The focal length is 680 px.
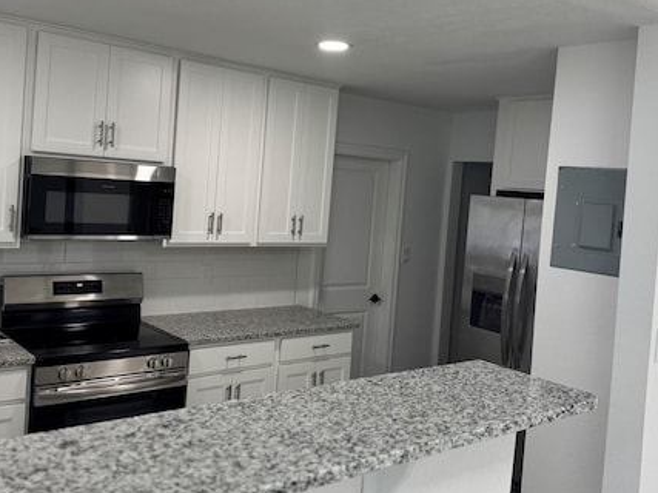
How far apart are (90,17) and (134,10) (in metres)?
0.31

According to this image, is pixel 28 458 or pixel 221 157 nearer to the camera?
pixel 28 458

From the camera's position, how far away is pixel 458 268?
547 centimetres

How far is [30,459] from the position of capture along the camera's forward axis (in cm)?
108

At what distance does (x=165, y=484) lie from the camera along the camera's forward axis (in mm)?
1032

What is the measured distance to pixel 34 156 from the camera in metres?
3.01

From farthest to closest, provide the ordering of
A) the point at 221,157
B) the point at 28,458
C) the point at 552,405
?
1. the point at 221,157
2. the point at 552,405
3. the point at 28,458

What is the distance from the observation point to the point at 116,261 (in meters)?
3.69

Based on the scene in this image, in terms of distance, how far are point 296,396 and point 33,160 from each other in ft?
6.78

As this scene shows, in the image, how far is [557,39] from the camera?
2787mm

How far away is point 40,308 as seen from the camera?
3.36 m

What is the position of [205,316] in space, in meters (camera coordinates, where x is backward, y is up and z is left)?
(-4.01, -0.41, 0.73)

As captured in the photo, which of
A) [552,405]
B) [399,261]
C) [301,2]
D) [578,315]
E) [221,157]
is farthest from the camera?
[399,261]

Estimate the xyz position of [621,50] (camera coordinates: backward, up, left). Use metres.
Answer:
(-2.77, 0.79, -1.17)

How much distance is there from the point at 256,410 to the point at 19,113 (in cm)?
222

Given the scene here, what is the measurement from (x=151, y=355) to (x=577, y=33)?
2.35m

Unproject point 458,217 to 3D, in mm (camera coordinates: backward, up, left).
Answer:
(-5412, 228, -1010)

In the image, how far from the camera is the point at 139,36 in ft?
10.4

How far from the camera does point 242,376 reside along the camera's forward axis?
3715mm

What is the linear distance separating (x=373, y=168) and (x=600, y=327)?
2504 millimetres

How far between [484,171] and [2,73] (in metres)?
3.64

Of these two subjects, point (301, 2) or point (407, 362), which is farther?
point (407, 362)

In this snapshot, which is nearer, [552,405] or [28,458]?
[28,458]
